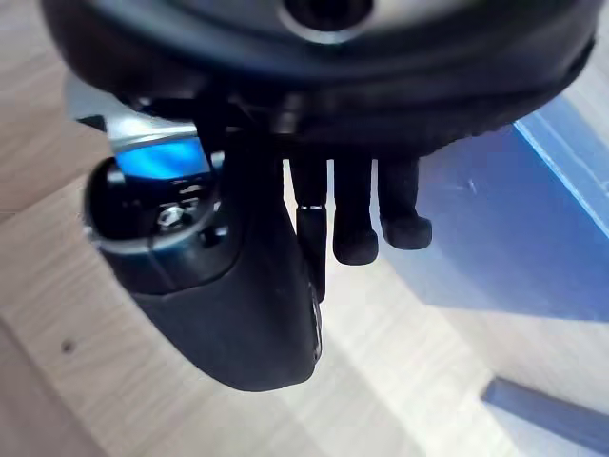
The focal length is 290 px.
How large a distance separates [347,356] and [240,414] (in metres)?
0.139

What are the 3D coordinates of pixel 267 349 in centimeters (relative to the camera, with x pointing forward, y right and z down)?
(8.4, -1.2, 3.4)

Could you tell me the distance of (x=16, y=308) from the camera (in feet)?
0.955

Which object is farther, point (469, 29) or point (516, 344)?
point (516, 344)

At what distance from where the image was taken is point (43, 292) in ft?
0.983

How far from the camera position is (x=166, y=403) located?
30.8 centimetres

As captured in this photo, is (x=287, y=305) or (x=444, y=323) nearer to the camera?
(x=287, y=305)

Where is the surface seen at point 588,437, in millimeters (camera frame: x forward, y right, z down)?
(237, 235, 173)

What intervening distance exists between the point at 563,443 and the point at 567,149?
29.4 centimetres

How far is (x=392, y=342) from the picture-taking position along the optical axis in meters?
0.381

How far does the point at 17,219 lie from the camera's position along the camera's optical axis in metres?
0.308

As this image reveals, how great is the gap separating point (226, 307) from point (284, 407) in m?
0.327

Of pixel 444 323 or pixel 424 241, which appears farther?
pixel 444 323

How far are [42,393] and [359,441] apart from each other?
13.33 inches

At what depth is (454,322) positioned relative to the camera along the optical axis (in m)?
0.394

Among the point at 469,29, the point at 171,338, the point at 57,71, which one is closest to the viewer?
the point at 469,29

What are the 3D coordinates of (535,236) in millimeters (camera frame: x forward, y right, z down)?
(159, 123, 2)

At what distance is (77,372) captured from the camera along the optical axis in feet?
0.963

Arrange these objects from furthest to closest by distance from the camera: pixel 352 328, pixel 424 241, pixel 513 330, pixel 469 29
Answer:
pixel 352 328 > pixel 513 330 > pixel 424 241 > pixel 469 29

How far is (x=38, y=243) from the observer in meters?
0.308

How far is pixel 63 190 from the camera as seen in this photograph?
323 millimetres

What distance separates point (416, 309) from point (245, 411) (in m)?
0.247

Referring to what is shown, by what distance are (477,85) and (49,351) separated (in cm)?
40.6
